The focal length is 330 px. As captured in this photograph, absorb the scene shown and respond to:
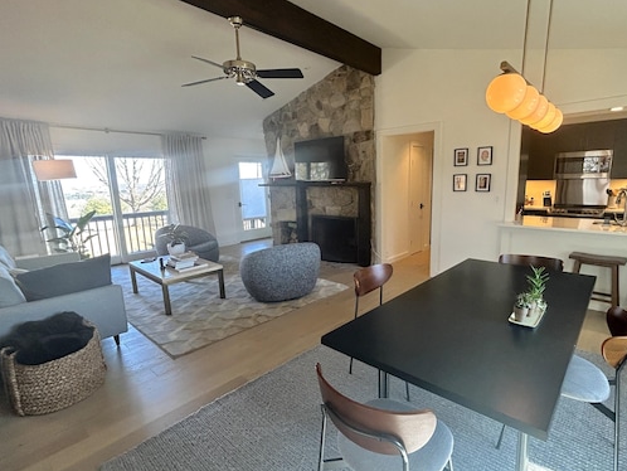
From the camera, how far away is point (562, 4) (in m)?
2.28

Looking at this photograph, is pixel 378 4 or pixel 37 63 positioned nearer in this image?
pixel 378 4

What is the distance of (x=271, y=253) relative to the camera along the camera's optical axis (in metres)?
3.82

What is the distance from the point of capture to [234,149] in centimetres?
767

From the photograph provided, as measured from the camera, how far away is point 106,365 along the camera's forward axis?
110 inches

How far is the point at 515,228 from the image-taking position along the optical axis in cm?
371

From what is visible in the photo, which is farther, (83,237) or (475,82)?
(83,237)

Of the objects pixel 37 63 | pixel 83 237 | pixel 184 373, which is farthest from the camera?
pixel 83 237

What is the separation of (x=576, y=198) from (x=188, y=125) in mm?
6758

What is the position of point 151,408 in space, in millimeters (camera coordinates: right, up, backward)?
(-1047, -1138, -2263)

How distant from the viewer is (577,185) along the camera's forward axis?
4802 millimetres

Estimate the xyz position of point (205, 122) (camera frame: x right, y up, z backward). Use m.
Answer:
(-1.98, 2.11, -6.45)

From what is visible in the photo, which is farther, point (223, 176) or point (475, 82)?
point (223, 176)

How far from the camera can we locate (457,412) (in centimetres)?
197

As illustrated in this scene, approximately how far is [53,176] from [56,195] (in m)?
1.02

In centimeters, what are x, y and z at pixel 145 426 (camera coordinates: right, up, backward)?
(-101, -117, -211)

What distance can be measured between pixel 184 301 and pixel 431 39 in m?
4.31

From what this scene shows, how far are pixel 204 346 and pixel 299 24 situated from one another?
11.2 feet

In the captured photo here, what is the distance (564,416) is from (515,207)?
2.63 metres

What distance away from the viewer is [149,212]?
6.72m

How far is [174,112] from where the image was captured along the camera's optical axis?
18.9 ft

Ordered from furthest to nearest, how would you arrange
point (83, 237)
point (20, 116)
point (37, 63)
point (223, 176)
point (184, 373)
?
point (223, 176)
point (83, 237)
point (20, 116)
point (37, 63)
point (184, 373)

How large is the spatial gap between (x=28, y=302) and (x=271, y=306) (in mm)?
2053
